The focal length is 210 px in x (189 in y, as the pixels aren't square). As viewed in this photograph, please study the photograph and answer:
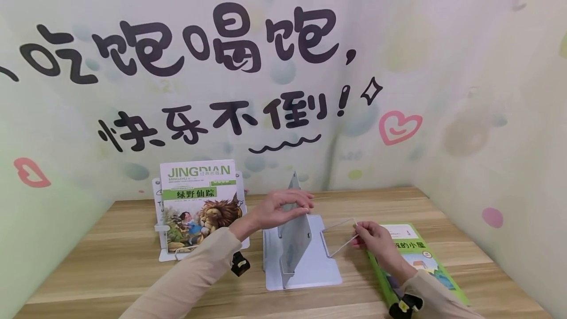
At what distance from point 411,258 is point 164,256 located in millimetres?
579

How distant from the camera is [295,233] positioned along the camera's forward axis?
430mm

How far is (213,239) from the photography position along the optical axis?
333 millimetres

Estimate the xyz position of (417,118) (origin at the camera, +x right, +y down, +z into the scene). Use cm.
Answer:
(37.8, -12.9, 60.1)

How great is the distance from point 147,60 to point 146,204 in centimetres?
46.5

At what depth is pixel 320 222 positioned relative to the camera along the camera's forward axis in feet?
1.953

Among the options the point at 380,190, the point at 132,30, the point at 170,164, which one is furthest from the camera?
the point at 380,190

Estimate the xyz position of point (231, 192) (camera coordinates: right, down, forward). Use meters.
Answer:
(-0.128, 0.087, 0.510)

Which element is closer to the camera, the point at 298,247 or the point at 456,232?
the point at 298,247

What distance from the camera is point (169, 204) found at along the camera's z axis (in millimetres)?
495

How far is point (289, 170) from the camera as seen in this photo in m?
0.650

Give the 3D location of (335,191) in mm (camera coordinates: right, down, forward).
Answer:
(177, 121, 736)

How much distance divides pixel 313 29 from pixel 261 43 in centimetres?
10.9

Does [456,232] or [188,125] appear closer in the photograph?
[188,125]

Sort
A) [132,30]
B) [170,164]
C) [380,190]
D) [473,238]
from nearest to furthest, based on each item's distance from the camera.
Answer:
[132,30]
[170,164]
[473,238]
[380,190]

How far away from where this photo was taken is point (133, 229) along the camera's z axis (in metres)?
0.562

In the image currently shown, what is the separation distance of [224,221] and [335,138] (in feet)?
1.247

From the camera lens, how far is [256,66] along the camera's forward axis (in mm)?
457

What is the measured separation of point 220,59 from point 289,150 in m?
0.297

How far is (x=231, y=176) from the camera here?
20.01 inches

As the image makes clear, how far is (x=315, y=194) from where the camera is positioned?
0.723m

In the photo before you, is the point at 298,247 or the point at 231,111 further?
the point at 231,111

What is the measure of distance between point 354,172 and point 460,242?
0.332 metres
